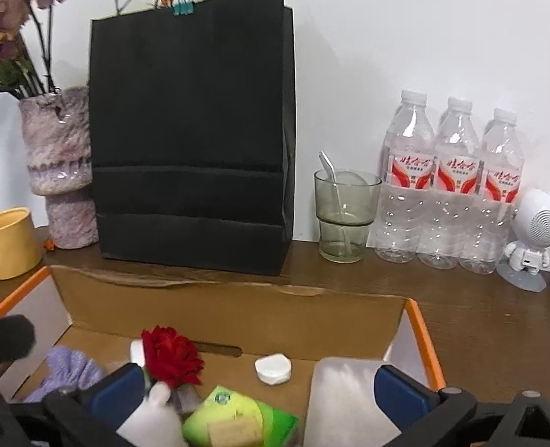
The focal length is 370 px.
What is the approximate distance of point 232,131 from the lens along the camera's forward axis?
0.393 metres

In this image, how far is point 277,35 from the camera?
342 millimetres

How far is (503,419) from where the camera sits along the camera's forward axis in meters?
0.063

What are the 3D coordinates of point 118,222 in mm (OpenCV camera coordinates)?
(-208, -6, 456)

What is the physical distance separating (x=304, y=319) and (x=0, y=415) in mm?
248

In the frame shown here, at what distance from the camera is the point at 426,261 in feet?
1.579

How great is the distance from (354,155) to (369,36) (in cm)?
17.0

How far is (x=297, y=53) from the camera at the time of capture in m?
0.456

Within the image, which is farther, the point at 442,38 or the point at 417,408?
the point at 442,38

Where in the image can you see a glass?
(344, 217)

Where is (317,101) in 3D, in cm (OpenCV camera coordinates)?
(5.7, -16.6, 47.7)

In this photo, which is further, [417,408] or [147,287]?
[147,287]

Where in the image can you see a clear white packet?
[346,399]

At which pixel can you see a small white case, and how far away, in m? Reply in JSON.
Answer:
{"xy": [273, 369], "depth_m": 0.272}

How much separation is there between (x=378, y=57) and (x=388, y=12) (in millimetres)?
68

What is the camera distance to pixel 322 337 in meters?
0.289

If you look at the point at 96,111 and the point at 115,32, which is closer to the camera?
the point at 115,32

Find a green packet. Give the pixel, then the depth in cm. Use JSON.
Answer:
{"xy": [269, 428], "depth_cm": 20.8}

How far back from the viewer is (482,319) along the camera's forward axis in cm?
36.1

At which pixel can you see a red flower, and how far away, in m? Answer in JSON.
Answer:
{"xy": [171, 357], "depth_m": 0.251}

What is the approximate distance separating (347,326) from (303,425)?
8.7cm

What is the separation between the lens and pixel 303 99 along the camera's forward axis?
18.86 inches
